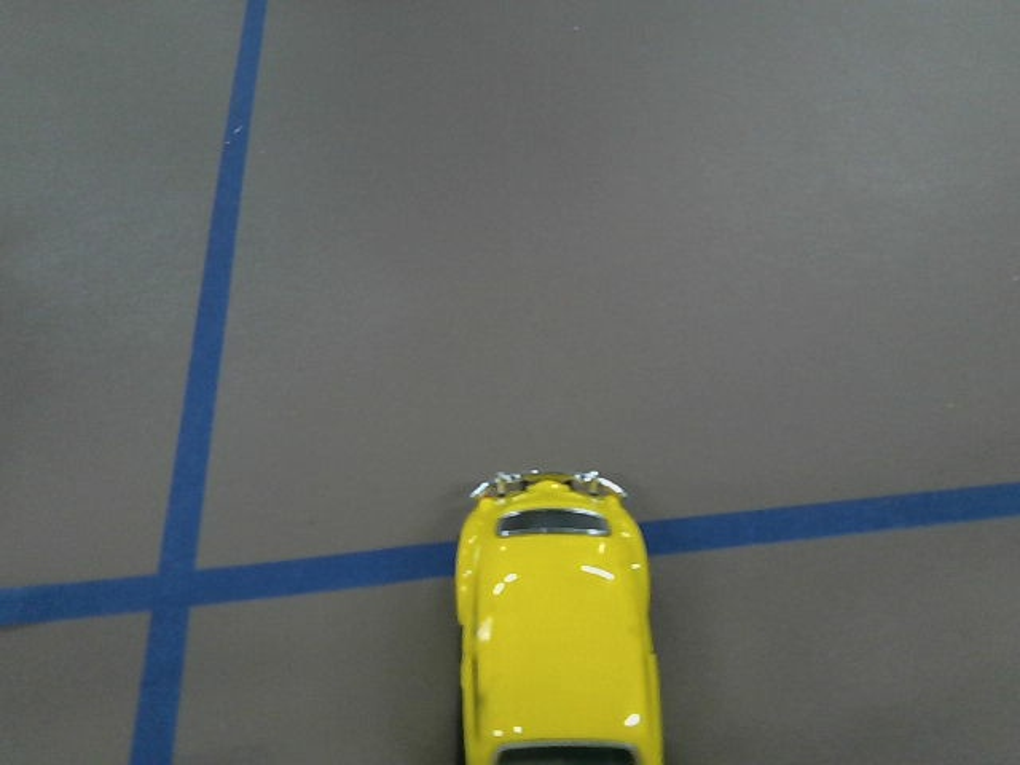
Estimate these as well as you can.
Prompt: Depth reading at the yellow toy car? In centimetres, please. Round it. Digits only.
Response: 15

